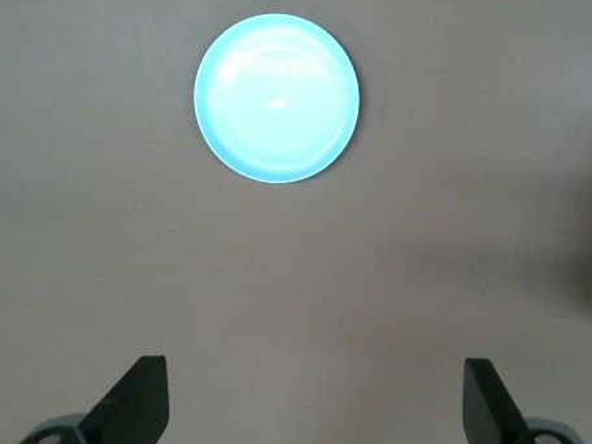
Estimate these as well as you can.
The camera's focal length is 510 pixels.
Your fingertips get to the light blue plate seen at (278, 96) if you move the hand 2.7 inches left, 5.5 inches up and 16.4 inches forward.
